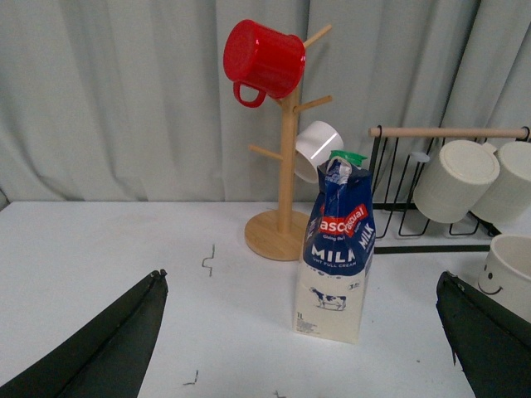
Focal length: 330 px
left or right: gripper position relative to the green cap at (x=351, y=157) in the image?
left

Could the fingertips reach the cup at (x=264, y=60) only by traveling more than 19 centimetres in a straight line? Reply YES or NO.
YES.

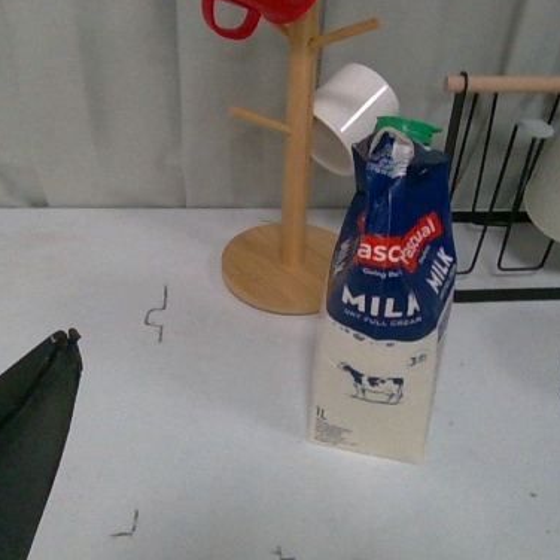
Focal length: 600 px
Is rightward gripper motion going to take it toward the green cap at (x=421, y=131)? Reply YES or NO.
YES.

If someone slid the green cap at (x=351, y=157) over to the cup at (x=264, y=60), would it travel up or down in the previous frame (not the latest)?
up

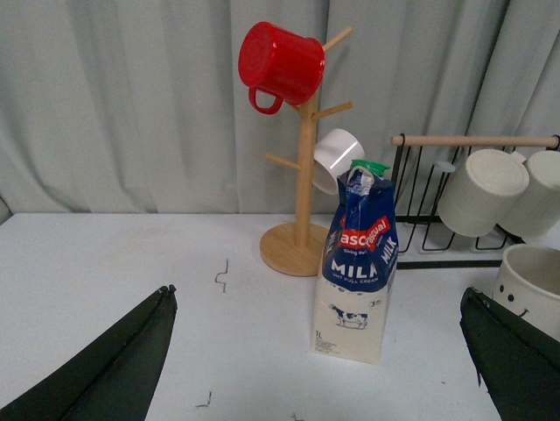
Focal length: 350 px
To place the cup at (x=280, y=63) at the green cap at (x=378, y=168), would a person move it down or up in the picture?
down

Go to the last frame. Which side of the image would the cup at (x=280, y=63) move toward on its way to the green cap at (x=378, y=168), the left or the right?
right

